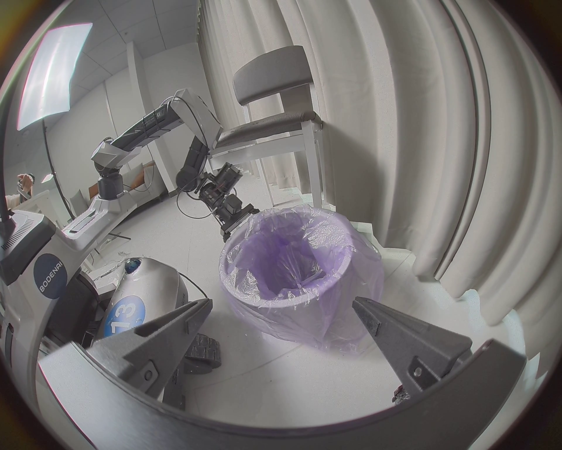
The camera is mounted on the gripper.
Out of the spot at column 149, row 250 and the spot at column 257, row 350, the one further from the camera is the spot at column 149, row 250.
In terms of distance to the camera, between the spot at column 342, row 192 and the spot at column 237, row 140 the larger belongs to the spot at column 342, row 192.
Measured in 3D, the distance from the spot at column 237, row 140 to the spot at column 149, row 250 is 1.05m.
Looking through the camera, the spot at column 367, row 171 is about 0.46m away.
Relative to the camera, the spot at column 331, row 198 sits at a depth of 0.65m.
In camera coordinates, the spot at column 190, row 214 has a depth of 1.18m.
